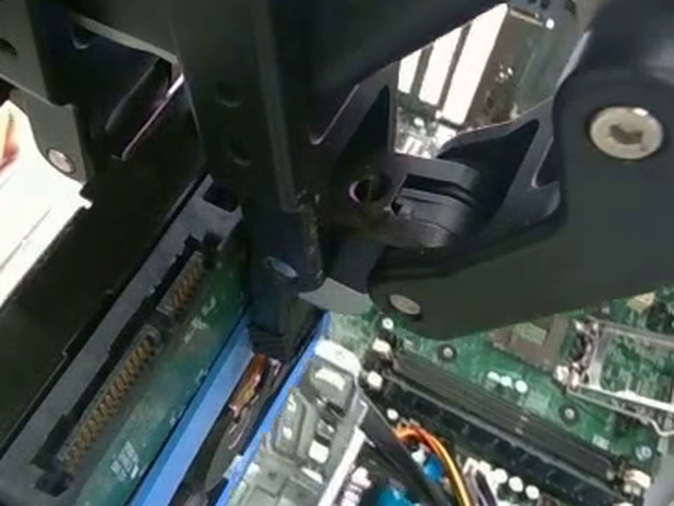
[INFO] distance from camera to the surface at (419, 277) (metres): 0.107
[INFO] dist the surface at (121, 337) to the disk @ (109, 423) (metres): 0.013
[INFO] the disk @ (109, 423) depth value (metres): 0.105
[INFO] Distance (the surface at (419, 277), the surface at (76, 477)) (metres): 0.056
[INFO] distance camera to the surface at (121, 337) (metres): 0.107
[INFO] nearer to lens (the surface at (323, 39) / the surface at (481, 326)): surface at (323, 39)
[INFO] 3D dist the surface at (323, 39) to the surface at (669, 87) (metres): 0.033
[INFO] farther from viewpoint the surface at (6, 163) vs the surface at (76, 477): surface at (6, 163)
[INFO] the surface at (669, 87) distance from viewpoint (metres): 0.064
